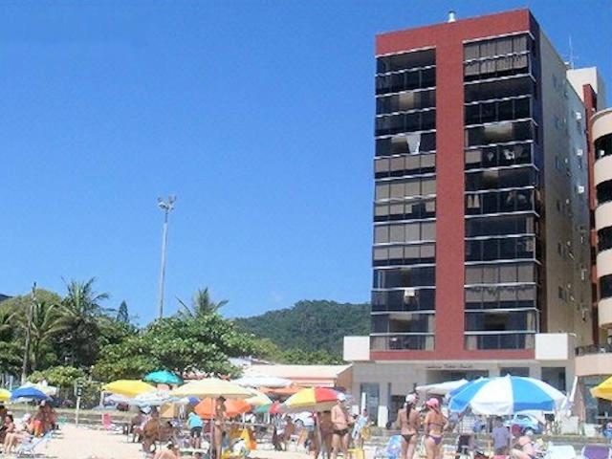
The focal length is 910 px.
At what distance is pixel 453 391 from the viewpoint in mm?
22078

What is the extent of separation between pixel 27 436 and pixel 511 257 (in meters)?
34.6

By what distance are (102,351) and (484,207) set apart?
2472cm

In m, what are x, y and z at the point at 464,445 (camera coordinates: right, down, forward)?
(4.41, 6.00, 25.30)

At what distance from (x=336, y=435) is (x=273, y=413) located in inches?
705

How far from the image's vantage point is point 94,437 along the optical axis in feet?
110

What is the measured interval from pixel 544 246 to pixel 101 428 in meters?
27.8

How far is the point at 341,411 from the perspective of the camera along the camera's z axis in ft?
67.2

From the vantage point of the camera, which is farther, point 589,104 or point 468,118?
point 589,104

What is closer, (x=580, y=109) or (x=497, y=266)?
(x=497, y=266)

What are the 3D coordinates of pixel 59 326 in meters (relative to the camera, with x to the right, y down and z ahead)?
(-17.85, 7.04, 65.88)

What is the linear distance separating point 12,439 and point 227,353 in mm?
26536

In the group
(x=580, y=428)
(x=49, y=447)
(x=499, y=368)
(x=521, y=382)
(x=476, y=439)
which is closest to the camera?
(x=521, y=382)

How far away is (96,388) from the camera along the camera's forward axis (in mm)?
53125

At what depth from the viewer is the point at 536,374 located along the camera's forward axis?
50.0 meters

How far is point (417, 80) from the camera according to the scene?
186 ft

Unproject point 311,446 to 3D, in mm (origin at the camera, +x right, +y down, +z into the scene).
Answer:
(165, 6804, 28547)

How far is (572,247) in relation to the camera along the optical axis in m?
60.4

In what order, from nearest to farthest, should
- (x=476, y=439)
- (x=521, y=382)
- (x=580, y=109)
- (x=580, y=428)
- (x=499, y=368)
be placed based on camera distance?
1. (x=521, y=382)
2. (x=476, y=439)
3. (x=580, y=428)
4. (x=499, y=368)
5. (x=580, y=109)

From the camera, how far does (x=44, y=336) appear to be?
65.8 m

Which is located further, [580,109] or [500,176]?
[580,109]

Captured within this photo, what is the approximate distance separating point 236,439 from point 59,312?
45.8 m

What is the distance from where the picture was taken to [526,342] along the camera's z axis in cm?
5003
